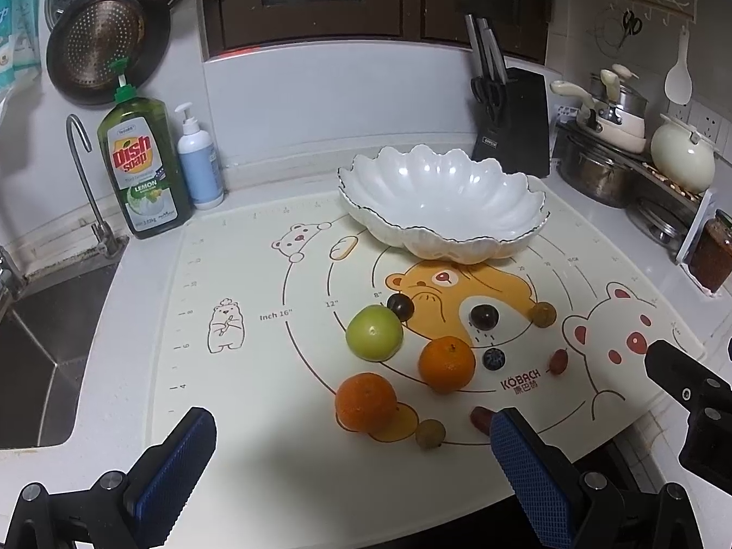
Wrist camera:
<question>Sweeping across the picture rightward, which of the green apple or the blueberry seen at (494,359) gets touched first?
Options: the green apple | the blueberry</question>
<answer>the green apple</answer>
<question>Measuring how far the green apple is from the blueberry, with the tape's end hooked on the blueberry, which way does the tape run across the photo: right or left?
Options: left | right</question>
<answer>left</answer>
